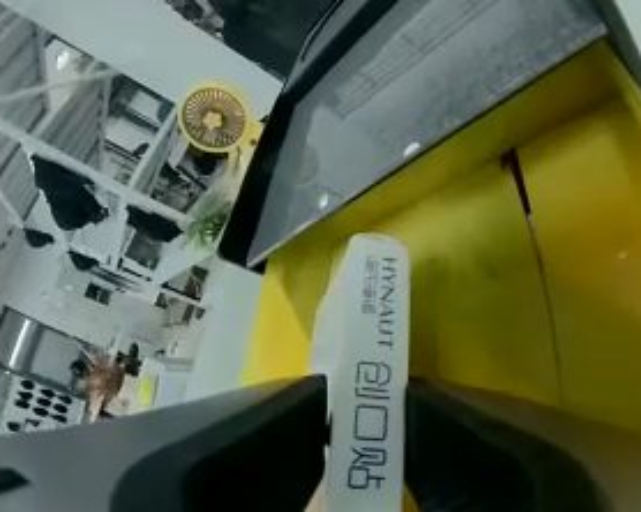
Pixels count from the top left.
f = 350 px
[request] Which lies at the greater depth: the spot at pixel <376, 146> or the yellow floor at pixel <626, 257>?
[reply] The spot at pixel <376, 146>, by depth.
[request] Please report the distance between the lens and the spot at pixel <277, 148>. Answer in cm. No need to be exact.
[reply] Roughly 24 cm.
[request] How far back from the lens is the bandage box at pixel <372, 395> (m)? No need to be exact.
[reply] The depth is 0.10 m.
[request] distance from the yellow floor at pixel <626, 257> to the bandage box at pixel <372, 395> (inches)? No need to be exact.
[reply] About 3 in.
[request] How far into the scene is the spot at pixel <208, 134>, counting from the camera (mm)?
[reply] Estimated at 361 mm.
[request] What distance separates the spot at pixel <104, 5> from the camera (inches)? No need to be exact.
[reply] Its depth is about 42 in.
